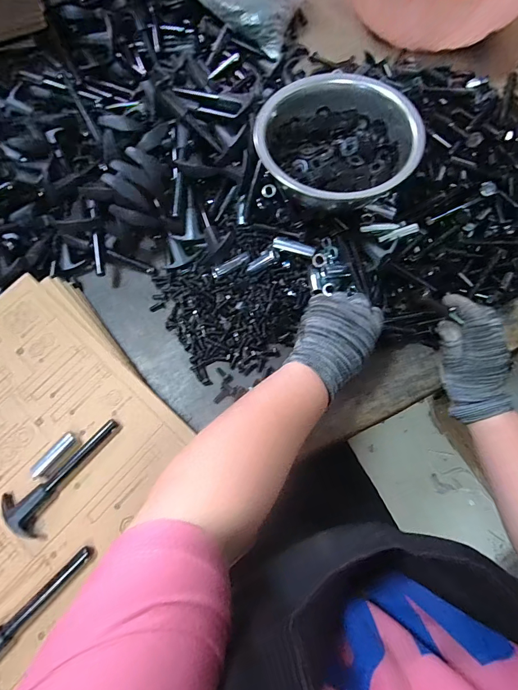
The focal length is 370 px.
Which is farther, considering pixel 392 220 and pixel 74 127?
pixel 74 127

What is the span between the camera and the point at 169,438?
1.270 ft

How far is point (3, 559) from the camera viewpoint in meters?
0.356

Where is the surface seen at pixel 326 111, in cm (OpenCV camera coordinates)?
(8.3, -28.9, 45.5)

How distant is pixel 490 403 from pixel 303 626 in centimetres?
31.4

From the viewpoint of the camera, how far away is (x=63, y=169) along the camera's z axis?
53.7 centimetres

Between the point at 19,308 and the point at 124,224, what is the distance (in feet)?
0.542

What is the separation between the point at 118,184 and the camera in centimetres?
41.8

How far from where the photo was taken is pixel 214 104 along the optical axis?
46.1cm

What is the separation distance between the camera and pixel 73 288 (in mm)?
479

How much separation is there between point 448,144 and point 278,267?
0.802 feet

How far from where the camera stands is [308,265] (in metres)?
0.446

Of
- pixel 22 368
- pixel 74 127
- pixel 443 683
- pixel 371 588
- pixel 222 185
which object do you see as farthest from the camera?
pixel 74 127

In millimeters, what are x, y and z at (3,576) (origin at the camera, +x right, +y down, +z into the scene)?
(-242, 220, 349)

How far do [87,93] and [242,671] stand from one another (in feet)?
2.425

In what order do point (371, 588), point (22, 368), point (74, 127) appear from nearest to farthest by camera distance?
point (371, 588)
point (22, 368)
point (74, 127)

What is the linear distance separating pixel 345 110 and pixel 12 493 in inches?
22.61

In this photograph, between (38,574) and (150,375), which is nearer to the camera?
(38,574)

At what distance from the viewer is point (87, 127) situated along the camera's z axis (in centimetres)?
55.3

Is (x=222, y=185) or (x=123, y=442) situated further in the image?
(x=222, y=185)

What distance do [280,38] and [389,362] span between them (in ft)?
1.948

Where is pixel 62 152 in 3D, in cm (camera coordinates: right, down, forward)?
(-28.6, -28.1, 53.6)

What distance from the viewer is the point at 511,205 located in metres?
0.432
